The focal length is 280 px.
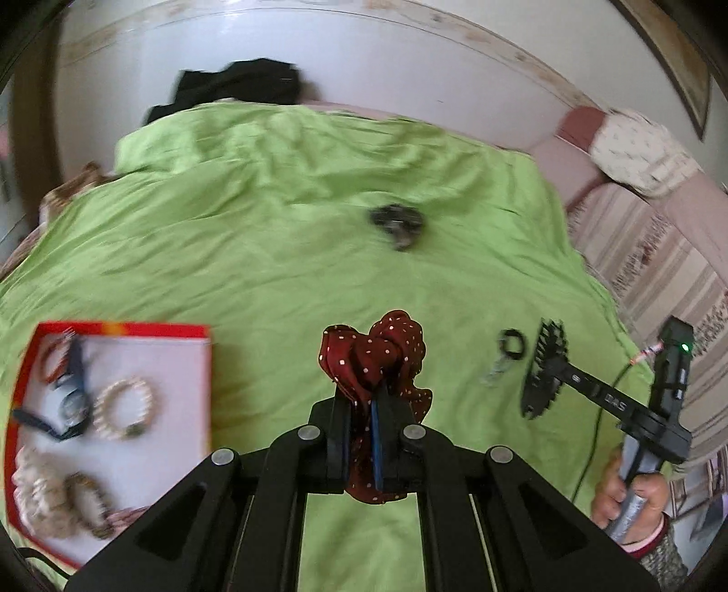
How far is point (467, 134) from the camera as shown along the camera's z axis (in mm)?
743

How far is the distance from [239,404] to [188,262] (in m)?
0.230

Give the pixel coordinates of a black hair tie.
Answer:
(512, 344)

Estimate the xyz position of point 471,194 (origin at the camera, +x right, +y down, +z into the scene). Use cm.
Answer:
(24.3, -24.3, 55.2)

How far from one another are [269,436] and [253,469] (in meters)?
0.174

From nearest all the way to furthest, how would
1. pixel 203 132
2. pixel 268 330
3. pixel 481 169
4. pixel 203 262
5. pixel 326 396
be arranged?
pixel 326 396, pixel 268 330, pixel 203 262, pixel 203 132, pixel 481 169

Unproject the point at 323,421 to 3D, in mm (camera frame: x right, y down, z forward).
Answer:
(-13, 39, 88)

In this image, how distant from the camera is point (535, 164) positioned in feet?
1.777

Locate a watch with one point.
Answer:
(71, 401)

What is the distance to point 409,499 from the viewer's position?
200 millimetres

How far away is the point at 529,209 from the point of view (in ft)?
1.723

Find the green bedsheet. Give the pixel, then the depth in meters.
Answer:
(273, 255), 0.388 meters

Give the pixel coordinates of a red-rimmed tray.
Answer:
(191, 333)

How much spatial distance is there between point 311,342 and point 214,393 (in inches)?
4.70

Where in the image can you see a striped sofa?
(646, 255)

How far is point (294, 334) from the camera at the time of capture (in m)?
0.303

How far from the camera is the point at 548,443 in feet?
0.842

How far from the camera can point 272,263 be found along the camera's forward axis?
37.6 centimetres

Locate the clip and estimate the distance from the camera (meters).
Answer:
(544,374), 0.244 meters

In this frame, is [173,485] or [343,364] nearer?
[343,364]

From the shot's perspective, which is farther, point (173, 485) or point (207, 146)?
point (207, 146)

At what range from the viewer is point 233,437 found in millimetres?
209

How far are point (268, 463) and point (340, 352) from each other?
1.89 inches
